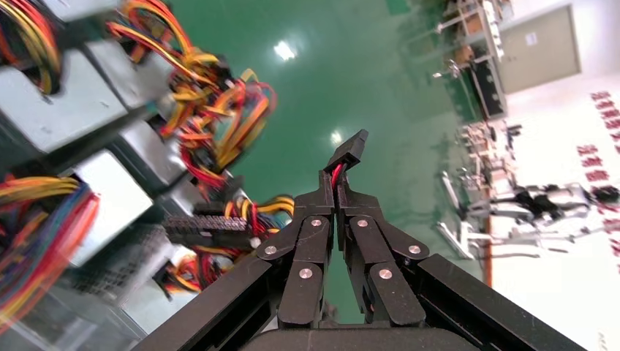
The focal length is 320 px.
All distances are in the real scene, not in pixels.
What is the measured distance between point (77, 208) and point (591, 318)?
16.053ft

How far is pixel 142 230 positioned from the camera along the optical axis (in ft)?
1.053

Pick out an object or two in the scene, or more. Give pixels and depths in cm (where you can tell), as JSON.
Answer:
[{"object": "power supplies", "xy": [110, 198], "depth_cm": 28.5}, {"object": "black connector", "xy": [350, 149]}, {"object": "red wire", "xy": [335, 173]}]

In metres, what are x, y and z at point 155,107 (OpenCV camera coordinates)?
(-0.166, -0.076, 0.336)

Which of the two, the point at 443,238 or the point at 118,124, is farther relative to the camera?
the point at 443,238

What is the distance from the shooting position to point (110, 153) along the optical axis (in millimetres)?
295

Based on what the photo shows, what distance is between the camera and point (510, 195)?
13.066 feet

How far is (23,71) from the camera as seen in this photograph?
0.828 feet

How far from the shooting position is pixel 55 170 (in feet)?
0.862

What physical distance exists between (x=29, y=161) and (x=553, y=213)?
4524mm

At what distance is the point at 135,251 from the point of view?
1.000ft

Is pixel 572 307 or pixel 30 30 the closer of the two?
pixel 30 30

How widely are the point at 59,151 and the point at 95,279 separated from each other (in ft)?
0.391

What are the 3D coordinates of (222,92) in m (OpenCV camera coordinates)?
(-0.093, -0.090, 0.331)

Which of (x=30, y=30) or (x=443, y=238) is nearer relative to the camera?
(x=30, y=30)

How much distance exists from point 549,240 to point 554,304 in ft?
2.527

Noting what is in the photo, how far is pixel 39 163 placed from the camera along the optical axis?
0.255 m

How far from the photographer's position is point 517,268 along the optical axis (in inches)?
170.32
